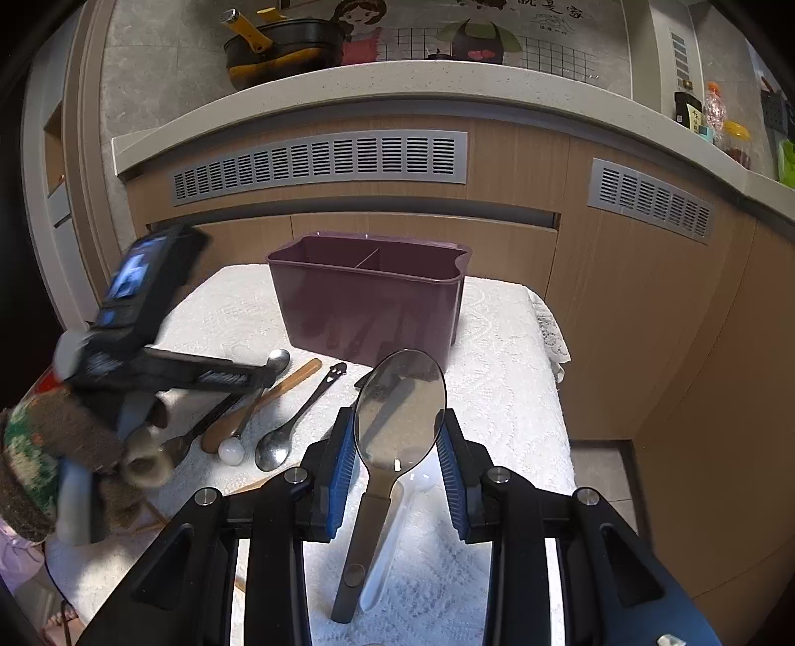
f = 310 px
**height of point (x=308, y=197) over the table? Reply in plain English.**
It's 12.1 cm up.

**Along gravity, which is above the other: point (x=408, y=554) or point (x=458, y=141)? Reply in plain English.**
It's point (x=458, y=141).

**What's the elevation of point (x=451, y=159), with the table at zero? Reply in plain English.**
Its height is 18.1 cm.

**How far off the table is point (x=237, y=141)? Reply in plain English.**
Its height is 24.2 cm.

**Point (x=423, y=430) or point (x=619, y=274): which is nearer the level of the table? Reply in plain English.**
Point (x=619, y=274) is lower.

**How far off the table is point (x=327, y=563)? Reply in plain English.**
Its height is 0.0 cm.

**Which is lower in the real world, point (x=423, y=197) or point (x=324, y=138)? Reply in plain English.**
Point (x=423, y=197) is lower.

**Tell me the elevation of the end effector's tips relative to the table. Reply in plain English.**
The tips are 10.0 cm up.

